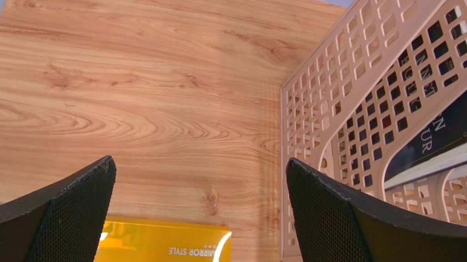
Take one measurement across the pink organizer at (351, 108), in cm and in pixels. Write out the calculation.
True size: about 19.8 cm
Edges: (282, 86), (462, 92)
Size in pixels = sqrt((462 - 282)^2 + (92 - 86)^2) = 180 px
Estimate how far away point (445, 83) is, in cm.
26.6
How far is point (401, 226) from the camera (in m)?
0.067
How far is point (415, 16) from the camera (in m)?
0.217
